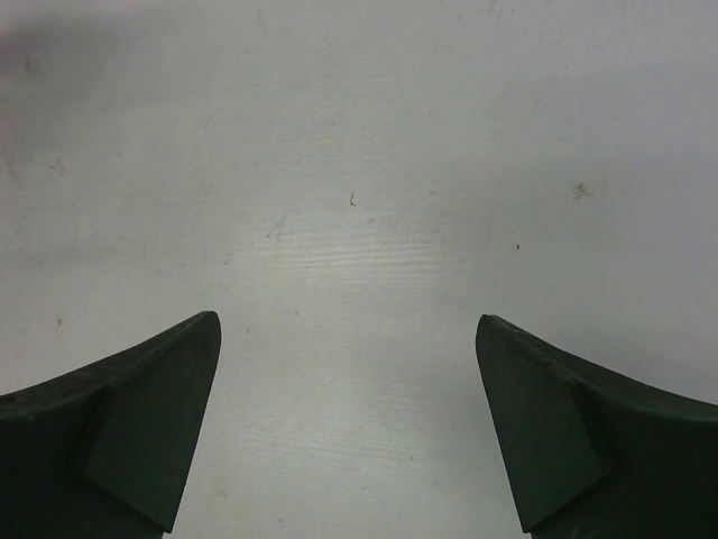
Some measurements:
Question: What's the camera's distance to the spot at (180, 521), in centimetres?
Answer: 31.3

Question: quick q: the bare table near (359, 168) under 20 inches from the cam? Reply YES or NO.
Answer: YES

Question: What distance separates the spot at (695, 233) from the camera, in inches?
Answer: 9.9

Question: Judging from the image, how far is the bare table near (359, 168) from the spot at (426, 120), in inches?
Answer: 2.2

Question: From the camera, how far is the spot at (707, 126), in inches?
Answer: 10.0

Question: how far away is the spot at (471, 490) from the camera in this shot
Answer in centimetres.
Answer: 27.0

